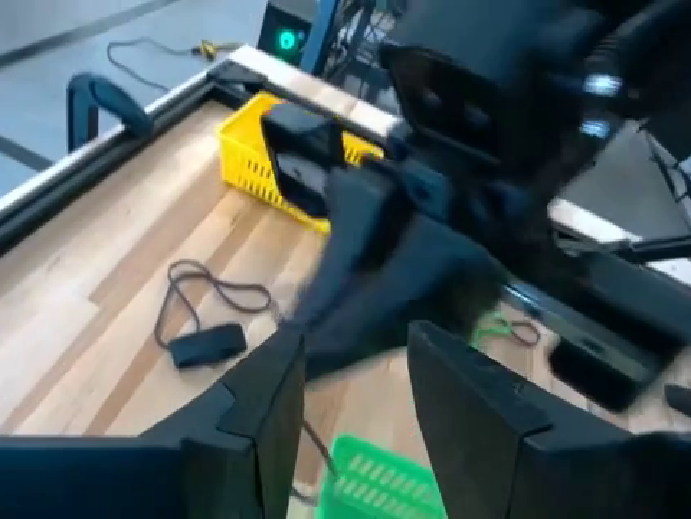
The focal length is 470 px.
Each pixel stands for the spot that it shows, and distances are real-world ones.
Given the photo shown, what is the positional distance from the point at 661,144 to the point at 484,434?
459.3 centimetres

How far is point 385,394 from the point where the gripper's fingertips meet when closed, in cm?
27.8

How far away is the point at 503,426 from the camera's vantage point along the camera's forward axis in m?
0.065

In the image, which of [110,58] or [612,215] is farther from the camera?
[612,215]

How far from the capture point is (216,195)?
1.500 ft

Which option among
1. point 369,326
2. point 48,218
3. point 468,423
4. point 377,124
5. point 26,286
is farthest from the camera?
point 377,124

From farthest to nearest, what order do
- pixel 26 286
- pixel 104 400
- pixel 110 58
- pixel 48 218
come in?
pixel 110 58 > pixel 48 218 > pixel 26 286 > pixel 104 400

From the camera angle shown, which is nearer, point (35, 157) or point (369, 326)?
point (369, 326)

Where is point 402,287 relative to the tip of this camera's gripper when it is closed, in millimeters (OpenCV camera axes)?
(15, -11, 47)

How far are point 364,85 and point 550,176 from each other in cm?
265.2

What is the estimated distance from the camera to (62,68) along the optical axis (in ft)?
6.568

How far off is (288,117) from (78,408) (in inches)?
8.73

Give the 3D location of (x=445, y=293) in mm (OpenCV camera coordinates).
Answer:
(33, 11, 156)

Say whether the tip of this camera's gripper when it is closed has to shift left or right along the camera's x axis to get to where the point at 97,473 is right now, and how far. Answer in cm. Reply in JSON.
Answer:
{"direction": "left", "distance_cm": 2.3}

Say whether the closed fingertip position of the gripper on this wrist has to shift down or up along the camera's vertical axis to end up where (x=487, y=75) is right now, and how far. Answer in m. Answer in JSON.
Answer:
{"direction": "up", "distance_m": 0.071}

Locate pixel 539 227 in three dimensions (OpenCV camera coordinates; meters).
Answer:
(0.067, -0.011, 0.165)

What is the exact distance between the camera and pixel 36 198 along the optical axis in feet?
1.167

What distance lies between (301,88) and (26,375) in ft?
1.691

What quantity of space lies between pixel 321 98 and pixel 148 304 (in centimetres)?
42.9

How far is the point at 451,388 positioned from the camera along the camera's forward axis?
82 millimetres

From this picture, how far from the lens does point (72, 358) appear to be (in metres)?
0.299

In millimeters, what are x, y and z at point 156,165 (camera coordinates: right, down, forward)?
(-189, -94, 454)

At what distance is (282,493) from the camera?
0.076 metres

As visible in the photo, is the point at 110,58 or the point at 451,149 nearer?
the point at 451,149

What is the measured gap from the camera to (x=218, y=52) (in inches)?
103.36

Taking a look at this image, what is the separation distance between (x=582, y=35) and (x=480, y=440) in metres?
0.118

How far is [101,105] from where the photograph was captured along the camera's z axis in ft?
1.485
